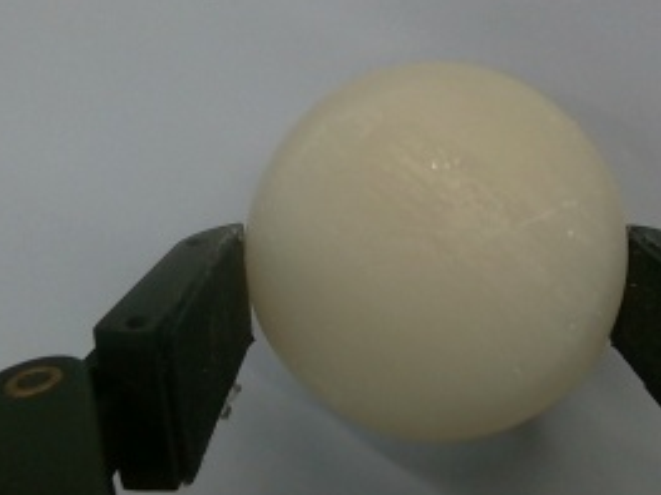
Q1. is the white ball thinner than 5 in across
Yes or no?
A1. yes

